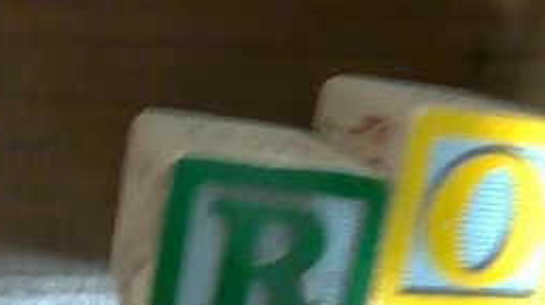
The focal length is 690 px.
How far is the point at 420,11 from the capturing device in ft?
0.396

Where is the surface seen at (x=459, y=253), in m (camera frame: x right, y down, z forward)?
(0.026, 0.014, 0.098)

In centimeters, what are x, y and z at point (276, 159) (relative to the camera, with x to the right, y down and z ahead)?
(0.0, 0.1, 8.6)

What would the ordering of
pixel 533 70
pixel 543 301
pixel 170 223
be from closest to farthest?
pixel 170 223
pixel 543 301
pixel 533 70

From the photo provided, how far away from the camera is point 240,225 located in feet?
0.281

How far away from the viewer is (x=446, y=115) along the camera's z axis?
0.306 feet

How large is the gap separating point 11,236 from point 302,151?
48 mm

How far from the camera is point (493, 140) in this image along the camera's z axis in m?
0.096

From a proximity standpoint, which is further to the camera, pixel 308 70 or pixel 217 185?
pixel 308 70

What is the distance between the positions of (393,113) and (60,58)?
0.050 metres

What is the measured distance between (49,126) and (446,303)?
0.064m

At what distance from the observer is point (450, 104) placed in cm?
9.4

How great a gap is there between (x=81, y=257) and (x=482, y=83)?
7.7 cm

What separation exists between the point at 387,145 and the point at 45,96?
0.168 feet

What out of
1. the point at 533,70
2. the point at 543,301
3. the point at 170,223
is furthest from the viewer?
the point at 533,70

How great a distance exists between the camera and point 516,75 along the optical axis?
0.130 m

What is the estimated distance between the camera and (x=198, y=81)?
11.1cm

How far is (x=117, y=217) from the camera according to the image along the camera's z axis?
0.365 ft

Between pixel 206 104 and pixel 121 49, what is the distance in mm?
16

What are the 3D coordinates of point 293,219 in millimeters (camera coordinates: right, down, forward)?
(2, 8, 88)

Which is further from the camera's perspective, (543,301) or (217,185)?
(543,301)

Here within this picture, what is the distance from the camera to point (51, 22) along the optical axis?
10.1 centimetres
